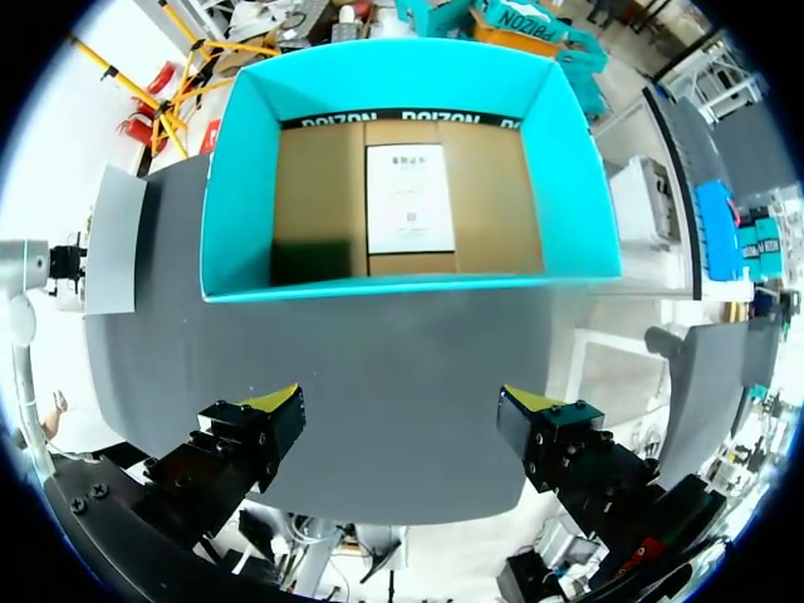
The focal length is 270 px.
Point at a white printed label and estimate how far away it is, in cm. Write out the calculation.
Location: (408, 200)
Endpoints: (367, 200), (449, 197)
Span in pixels = sqrt((449 - 367)^2 + (200 - 197)^2) = 82 px
Physical span: about 11.2 cm
Depth = focal length * physical span / span in pixels = 270 * 11.2 / 82 = 36.9 cm
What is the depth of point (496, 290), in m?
0.350
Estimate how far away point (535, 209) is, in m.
0.342
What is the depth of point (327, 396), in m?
0.348
